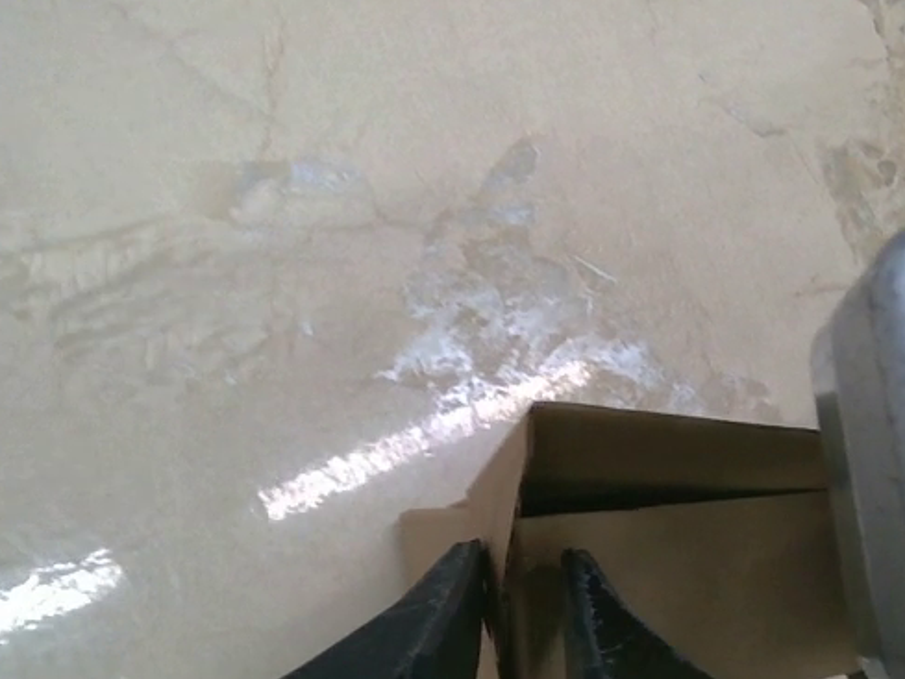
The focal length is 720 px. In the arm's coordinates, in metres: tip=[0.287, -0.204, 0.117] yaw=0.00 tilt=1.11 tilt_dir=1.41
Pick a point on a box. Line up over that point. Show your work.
Box: at (700, 513)
Going straight down, the gripper lands at: (521, 563)
Error right in the picture ≈ 0.045 m
Error up in the picture ≈ 0.014 m
Picture right, in the arm's axes = (cos(yaw), sin(yaw)) = (cos(0.00), sin(0.00)) = (1.000, 0.000)
Picture up, in the arm's axes = (-sin(yaw), cos(yaw)) = (0.000, 1.000)
Move = error right × picture right + error up × picture up = 0.045 × (1.000, 0.000) + 0.014 × (0.000, 1.000) = (0.045, 0.014) m
New position = tip + move = (0.287, -0.204) + (0.045, 0.014) = (0.332, -0.190) m
Distance to move = √(0.045² + 0.014²) = 0.047 m
Lined up before the move (within 0.02 m)? 0.047 ≥ 0.02, so no
